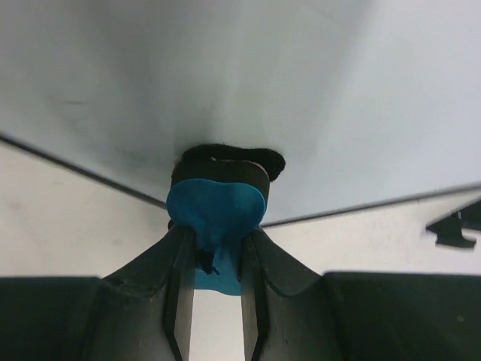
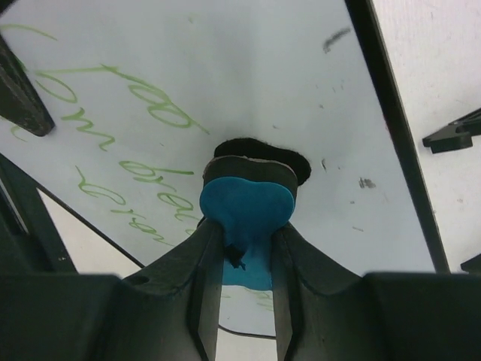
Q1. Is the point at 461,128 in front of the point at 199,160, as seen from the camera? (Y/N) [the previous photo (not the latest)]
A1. N.

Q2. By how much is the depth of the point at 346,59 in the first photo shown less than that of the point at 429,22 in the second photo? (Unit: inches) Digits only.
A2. 3.8

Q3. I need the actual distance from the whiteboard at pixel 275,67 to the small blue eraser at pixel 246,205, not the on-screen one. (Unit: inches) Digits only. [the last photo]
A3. 1.9

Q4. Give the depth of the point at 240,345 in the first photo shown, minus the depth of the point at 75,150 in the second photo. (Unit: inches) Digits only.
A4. 6.4

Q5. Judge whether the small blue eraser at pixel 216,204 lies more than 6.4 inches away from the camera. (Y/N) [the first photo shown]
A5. N.

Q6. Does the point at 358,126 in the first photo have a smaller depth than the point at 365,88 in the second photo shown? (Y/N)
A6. N.

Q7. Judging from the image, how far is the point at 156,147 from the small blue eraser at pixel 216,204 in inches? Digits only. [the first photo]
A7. 2.5

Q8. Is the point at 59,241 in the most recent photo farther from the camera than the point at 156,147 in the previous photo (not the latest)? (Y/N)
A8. Y.

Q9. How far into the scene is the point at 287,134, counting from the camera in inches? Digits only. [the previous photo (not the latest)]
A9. 7.4

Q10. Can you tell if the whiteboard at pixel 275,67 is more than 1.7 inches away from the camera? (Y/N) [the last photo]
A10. Y.

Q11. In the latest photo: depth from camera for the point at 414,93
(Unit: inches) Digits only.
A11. 11.1

